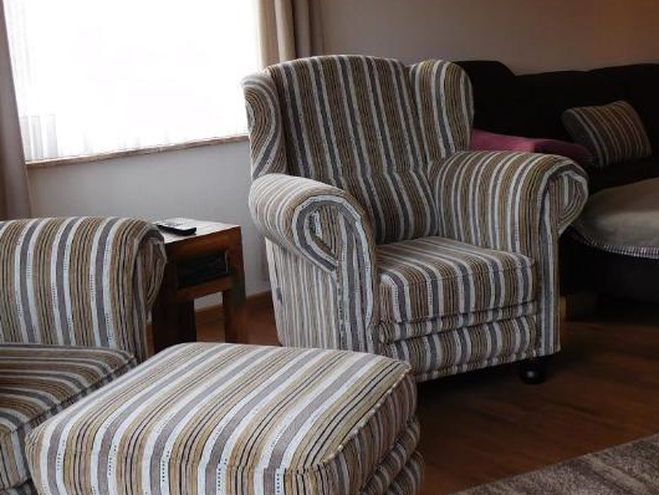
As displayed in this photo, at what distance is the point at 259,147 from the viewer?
2.81 metres

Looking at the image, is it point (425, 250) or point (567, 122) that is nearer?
point (425, 250)

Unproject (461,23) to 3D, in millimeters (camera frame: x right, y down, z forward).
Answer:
(670, -1137, 4604)

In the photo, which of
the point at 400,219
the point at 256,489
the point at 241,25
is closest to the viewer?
the point at 256,489

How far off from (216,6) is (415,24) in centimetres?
115

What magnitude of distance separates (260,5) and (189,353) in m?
2.28

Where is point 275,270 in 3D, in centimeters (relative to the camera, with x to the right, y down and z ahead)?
(-17, 7, 289)

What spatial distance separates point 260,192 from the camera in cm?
269

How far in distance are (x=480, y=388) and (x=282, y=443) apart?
1498mm

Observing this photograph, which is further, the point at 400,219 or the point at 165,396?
the point at 400,219

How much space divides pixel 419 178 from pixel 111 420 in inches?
70.4

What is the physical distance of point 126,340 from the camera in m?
2.03

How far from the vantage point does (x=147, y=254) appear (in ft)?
6.83

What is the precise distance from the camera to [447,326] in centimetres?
257

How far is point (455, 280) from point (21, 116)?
1669mm

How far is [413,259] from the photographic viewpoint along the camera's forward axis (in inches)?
104

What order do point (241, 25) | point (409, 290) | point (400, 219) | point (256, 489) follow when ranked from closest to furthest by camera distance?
1. point (256, 489)
2. point (409, 290)
3. point (400, 219)
4. point (241, 25)

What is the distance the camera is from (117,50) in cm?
339

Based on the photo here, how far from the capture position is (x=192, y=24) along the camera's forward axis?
3584mm

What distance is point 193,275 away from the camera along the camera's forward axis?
107 inches

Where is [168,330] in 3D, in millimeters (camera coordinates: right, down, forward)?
(-469, 239, 2671)

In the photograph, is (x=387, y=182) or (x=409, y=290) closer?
(x=409, y=290)

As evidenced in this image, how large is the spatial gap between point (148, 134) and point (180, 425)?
2.27 m
